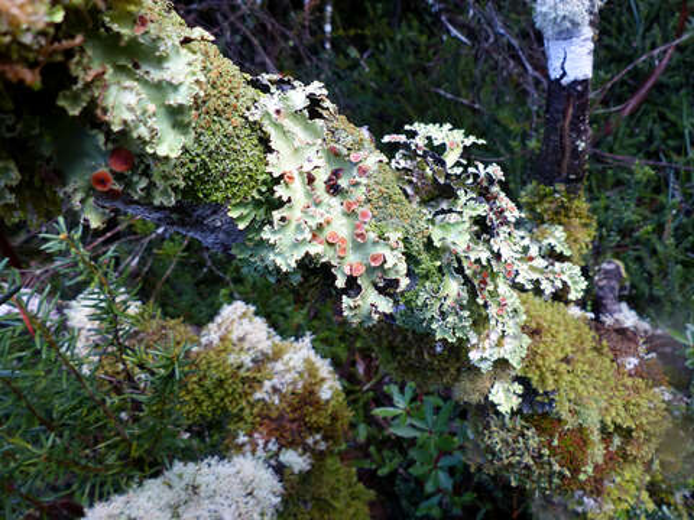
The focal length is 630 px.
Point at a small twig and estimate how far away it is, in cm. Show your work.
Position in the image: (77, 374)
Edges: (18, 299), (130, 444)
Apparent size = sqrt((130 - 18)^2 + (444 - 299)^2) = 183 px
True size: about 13.3 cm
Distance = focal length * true size / apparent size = 630 * 13.3 / 183 = 45.8 cm
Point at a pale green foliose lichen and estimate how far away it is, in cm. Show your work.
Position in the image: (326, 202)
Edges: (273, 78), (375, 318)
Apparent size = sqrt((375 - 273)^2 + (318 - 78)^2) = 261 px
True size: about 17.0 cm
Distance = focal length * true size / apparent size = 630 * 17.0 / 261 = 41.0 cm
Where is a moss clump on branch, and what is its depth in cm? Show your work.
Position in the image: (223, 136)
Edges: (211, 44), (229, 204)
Apparent size = sqrt((229 - 211)^2 + (204 - 44)^2) = 161 px
True size: about 9.9 cm
Distance = focal length * true size / apparent size = 630 * 9.9 / 161 = 38.7 cm
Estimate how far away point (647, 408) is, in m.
0.542
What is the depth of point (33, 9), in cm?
28.4
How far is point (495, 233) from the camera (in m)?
0.488
